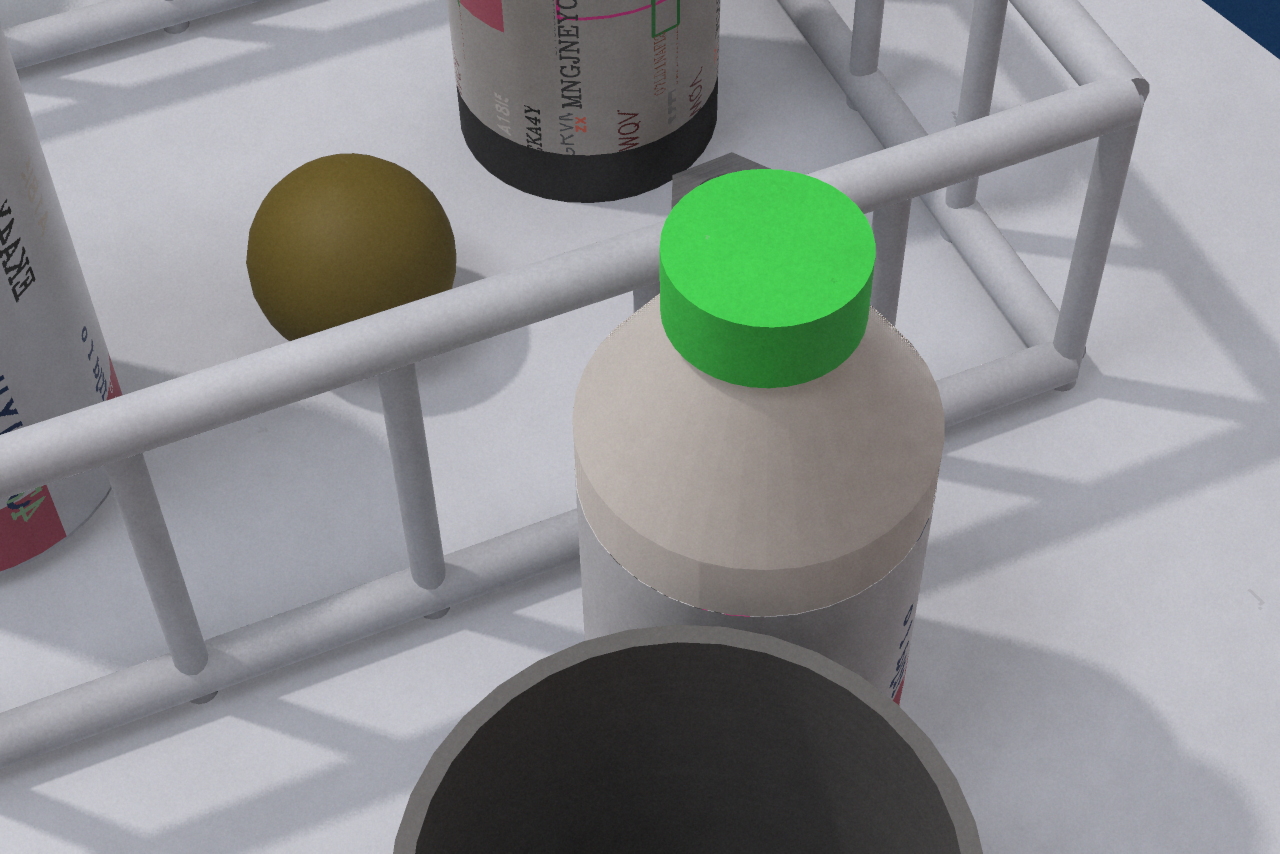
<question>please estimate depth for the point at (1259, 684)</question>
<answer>15.4 in</answer>
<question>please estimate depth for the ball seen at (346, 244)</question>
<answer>16.1 in</answer>
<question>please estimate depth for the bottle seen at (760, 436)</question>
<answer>11.7 in</answer>
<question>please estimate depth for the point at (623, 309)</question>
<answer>17.7 in</answer>
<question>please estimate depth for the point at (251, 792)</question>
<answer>14.9 in</answer>
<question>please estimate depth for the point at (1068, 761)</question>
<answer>15.0 in</answer>
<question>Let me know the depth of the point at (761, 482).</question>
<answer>11.8 in</answer>
